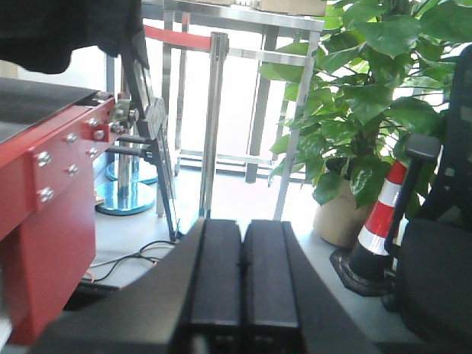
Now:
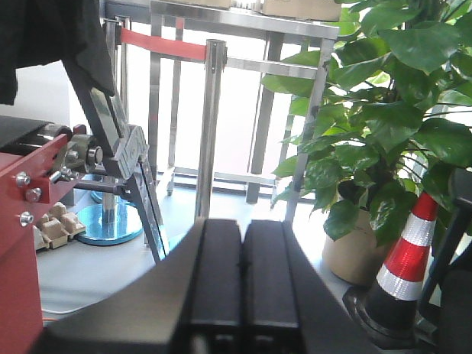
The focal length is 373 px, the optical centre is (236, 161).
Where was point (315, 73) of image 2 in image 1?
[304, 60]
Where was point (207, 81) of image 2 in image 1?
[211, 68]
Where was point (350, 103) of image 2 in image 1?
[336, 88]
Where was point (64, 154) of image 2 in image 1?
[114, 111]
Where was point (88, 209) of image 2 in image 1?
[105, 185]
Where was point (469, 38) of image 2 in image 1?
[428, 29]
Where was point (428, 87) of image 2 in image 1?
[396, 70]
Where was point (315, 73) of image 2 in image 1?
[304, 61]
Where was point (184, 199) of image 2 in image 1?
[189, 180]
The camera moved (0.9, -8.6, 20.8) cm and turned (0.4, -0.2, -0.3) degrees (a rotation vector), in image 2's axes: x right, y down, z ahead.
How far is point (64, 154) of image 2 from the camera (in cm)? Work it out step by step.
In image 1: (114, 111)
Lens distortion: small
Without the rotation = (114, 111) rotated by (-0.4, 0.2, 0.3) degrees = (116, 113)
Disparity in x = 116 - 64 = 52 px
Pixels from centre = 116 - 236 = -120 px
Depth = (focal length · move right - pixels from centre · move ahead) / disparity = (373 · 0.9 - (-120) · 20.8) / 52 = (335.7 - (-2496)) / 52 = 2831.7 / 52 = 54.5 cm
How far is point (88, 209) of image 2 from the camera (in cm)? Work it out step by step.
In image 1: (105, 185)
Lens distortion: small
Without the rotation = (105, 185) rotated by (-0.4, 0.2, 0.3) degrees = (106, 187)
Disparity in y = 187 - 209 = -22 px
Pixels from centre = 187 - 161 = 26 px
Depth = (focal length · move down - pixels from centre · move ahead) / disparity = (373 · (-8.6) - 26 · 20.8) / (-22) = (-3207.8 - 540.8) / (-22) = -3748.6 / (-22) = 170.4 cm
